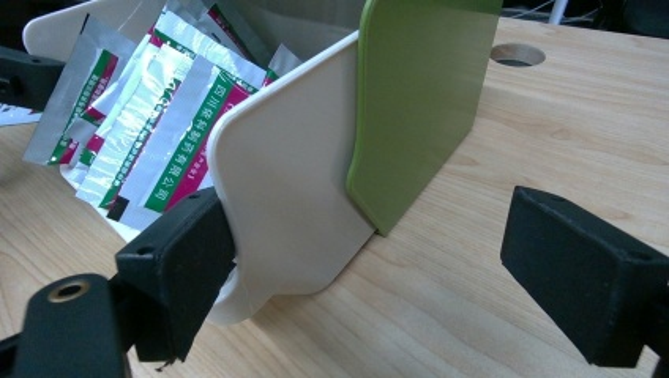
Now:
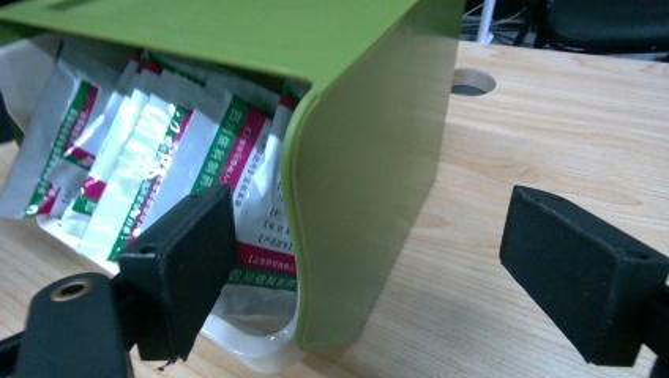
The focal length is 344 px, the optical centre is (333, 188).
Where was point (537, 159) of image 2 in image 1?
[572, 122]
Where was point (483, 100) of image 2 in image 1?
[530, 70]
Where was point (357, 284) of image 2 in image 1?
[395, 173]
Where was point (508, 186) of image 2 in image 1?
[539, 141]
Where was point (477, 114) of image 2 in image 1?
[521, 82]
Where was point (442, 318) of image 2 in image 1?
[462, 230]
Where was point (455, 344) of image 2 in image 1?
[469, 248]
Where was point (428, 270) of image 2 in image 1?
[455, 195]
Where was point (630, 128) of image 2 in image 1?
out of view
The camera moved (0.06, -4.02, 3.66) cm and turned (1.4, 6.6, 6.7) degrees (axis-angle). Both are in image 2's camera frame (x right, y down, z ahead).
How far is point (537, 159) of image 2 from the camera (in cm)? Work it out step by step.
In image 1: (572, 122)
Lens distortion: small
With the camera's turn undone = (572, 122) rotated by (-1.4, -6.6, -6.7) degrees = (509, 112)
Parallax in y = 112 - 159 = -47 px
Pixels from centre = 112 - 188 = -76 px
Depth = (focal length * move down - pixels from centre * move ahead) / parallax = (344 * (-4.02) - (-76) * 3.66) / (-47) = (-1382.88 - (-278.16)) / (-47) = -1104.72 / (-47) = 23.5 cm
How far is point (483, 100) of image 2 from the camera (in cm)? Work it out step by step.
In image 1: (530, 70)
Lens distortion: small
With the camera's turn undone = (530, 70) rotated by (-1.4, -6.6, -6.7) degrees = (466, 67)
Parallax in y = 67 - 100 = -33 px
Pixels from centre = 67 - 188 = -121 px
Depth = (focal length * move down - pixels from centre * move ahead) / parallax = (344 * (-4.02) - (-121) * 3.66) / (-33) = (-1382.88 - (-442.86)) / (-33) = -940.02 / (-33) = 28.5 cm
